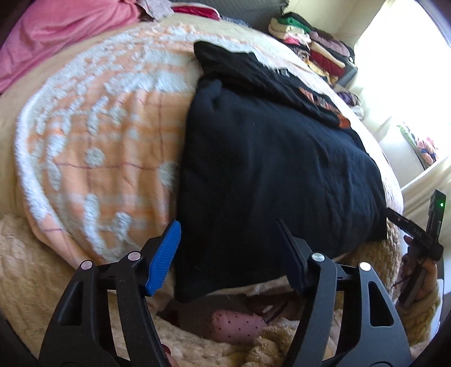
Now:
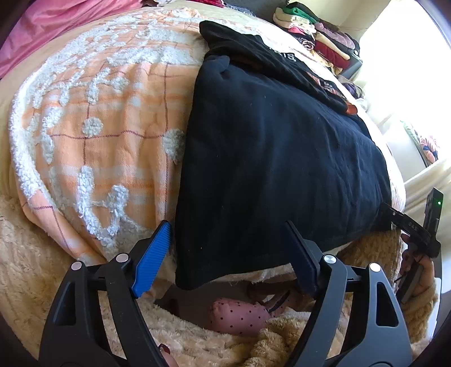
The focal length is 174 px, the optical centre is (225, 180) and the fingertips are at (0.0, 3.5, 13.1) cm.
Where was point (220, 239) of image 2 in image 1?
[213, 258]
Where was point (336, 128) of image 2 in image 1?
[326, 147]
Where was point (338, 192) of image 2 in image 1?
[328, 209]
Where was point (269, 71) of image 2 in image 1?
[261, 92]
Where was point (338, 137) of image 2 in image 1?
[328, 156]
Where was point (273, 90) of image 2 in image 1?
[263, 115]
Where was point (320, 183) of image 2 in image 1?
[308, 203]
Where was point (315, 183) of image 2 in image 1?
[303, 203]
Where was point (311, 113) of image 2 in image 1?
[301, 134]
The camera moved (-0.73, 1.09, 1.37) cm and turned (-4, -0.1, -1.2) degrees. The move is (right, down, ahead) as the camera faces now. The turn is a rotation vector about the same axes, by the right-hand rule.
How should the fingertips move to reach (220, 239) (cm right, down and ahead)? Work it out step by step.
Same point in image 1: (213, 258)
Lens distortion: small
Without the rotation = (213, 258) rotated by (4, 0.1, 1.2) degrees = (212, 244)
Shift in x = 212 - 220 = -8 px, too small to triangulate
Estimated depth ~ 11.5 cm
Right of the camera ~ -0.3 cm
Down from the camera ~ 4.1 cm
Offset = (right, down, depth) - fingertips = (-0.3, 4.1, 11.5) - (0.0, 3.5, 13.1) = (-0.3, 0.6, -1.6) cm
Is that point where the fingertips would close? yes
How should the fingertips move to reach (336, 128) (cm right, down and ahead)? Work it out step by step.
Same point in image 1: (326, 147)
Lens distortion: too large to triangulate
Estimated depth ~ 19.0 cm
Right of the camera ~ 14.8 cm
Down from the camera ~ -6.9 cm
Offset = (right, down, depth) - fingertips = (14.8, -6.9, 19.0) - (0.0, 3.5, 13.1) = (14.8, -10.4, 5.9) cm
Is that point where the fingertips would close? no
